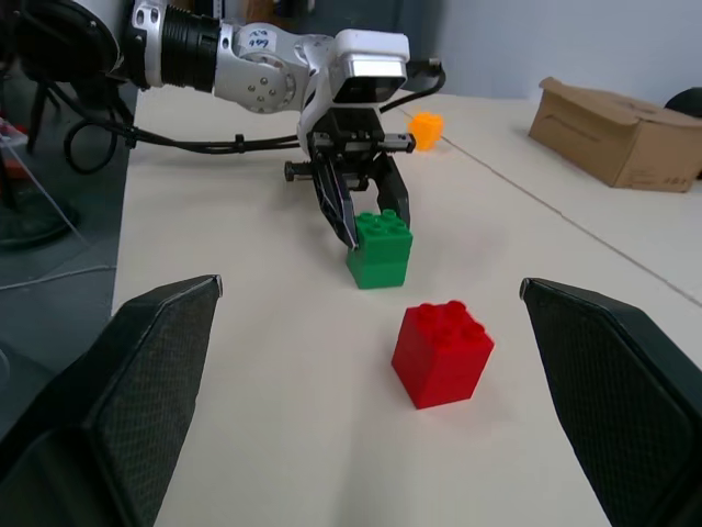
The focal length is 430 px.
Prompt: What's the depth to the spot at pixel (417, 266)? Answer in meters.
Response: 0.300 m

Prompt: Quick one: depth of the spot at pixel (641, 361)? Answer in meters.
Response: 0.063 m

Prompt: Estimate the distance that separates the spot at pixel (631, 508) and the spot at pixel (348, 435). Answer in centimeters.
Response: 12.8 cm

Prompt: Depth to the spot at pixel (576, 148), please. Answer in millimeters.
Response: 578 mm

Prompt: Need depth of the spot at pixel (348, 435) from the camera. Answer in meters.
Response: 0.180 m

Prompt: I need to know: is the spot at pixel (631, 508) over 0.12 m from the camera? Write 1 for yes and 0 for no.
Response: 0

